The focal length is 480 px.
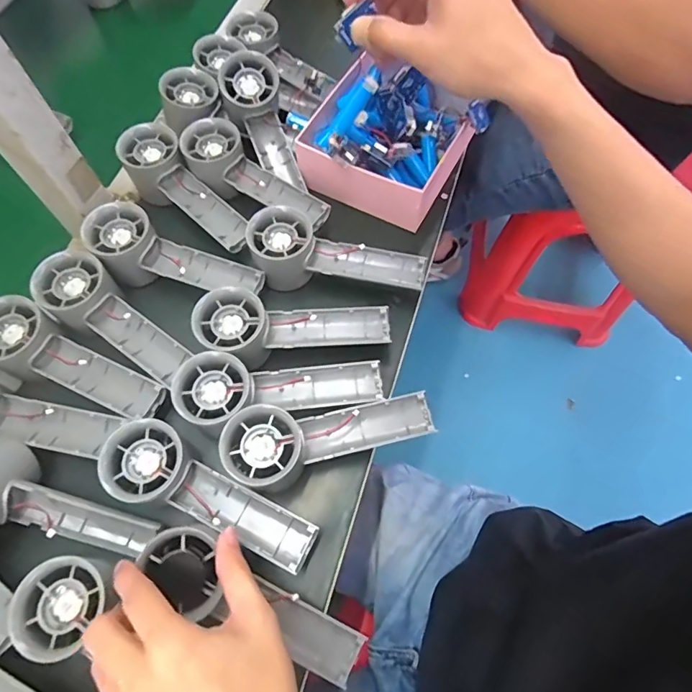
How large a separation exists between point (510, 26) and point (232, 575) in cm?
37.4

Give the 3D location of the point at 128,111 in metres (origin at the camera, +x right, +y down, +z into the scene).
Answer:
(-0.314, -0.338, 0.689)

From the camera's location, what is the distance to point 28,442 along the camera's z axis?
361 mm

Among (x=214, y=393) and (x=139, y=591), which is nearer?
(x=139, y=591)

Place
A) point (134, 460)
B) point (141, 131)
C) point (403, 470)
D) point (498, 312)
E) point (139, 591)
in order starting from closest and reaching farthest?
1. point (139, 591)
2. point (134, 460)
3. point (141, 131)
4. point (403, 470)
5. point (498, 312)

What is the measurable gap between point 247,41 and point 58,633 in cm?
56.9

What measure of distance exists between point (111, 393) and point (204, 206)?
0.20m

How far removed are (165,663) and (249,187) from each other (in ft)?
1.26

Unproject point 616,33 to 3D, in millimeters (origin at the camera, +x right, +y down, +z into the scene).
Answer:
(226, -262, 400)

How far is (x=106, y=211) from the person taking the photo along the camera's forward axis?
41.6cm

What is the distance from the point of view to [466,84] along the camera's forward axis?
304mm

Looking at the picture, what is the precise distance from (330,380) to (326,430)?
0.151ft

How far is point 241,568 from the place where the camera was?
0.29 m

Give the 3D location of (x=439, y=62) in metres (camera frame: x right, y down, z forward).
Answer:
(0.059, -0.178, 0.300)

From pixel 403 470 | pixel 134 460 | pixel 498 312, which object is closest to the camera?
pixel 134 460

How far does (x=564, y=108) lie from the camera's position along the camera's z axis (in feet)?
0.97

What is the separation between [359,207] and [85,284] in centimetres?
26.2

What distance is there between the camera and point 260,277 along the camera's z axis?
0.43 meters

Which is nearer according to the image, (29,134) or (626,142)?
(626,142)

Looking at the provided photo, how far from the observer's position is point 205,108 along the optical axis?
1.559 feet

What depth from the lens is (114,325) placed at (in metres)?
0.41

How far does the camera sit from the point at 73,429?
1.233 ft

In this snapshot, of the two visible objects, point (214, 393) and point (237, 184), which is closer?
point (214, 393)
